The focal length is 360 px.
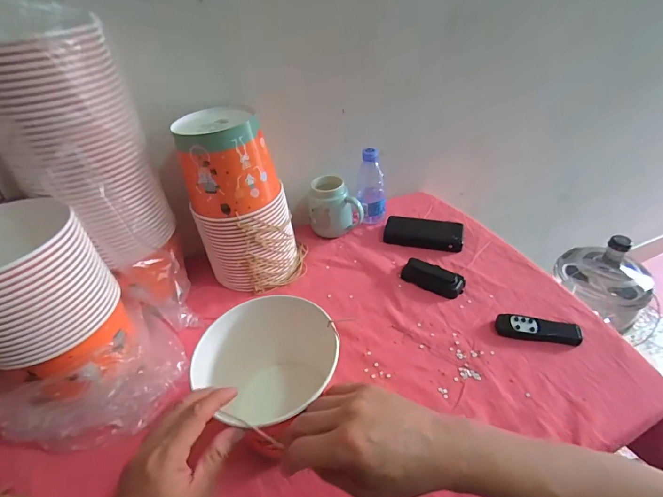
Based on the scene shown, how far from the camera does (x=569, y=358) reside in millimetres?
511

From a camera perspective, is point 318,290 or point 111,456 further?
point 318,290

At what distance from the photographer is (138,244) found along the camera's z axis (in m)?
0.497

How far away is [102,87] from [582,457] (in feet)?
2.061

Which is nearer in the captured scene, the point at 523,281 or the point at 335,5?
the point at 523,281

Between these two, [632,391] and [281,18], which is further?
[281,18]

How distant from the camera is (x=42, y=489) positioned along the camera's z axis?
16.50 inches

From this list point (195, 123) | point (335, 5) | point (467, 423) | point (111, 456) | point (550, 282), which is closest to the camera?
point (467, 423)

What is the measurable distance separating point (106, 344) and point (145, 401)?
0.094 meters

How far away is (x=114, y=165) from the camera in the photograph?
1.512 feet

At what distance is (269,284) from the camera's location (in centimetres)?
66.2

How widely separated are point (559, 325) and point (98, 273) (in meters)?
0.667

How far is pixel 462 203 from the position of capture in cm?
104.0

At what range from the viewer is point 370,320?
58.9 cm

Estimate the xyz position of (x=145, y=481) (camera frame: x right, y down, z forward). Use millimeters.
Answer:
(-144, 181, 276)

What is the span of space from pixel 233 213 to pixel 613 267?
4.142ft

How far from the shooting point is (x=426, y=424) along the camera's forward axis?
301mm

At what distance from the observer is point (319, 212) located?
2.404 feet

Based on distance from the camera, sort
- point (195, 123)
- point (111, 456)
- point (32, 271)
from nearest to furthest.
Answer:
point (32, 271) → point (111, 456) → point (195, 123)

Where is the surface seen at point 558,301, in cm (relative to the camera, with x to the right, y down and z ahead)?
(37.5, 8.8, 58.9)

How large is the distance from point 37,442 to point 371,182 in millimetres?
679

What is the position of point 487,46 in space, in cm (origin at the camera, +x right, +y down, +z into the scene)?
(67.1, -86.8, 152.9)

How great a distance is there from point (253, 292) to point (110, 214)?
10.83 inches
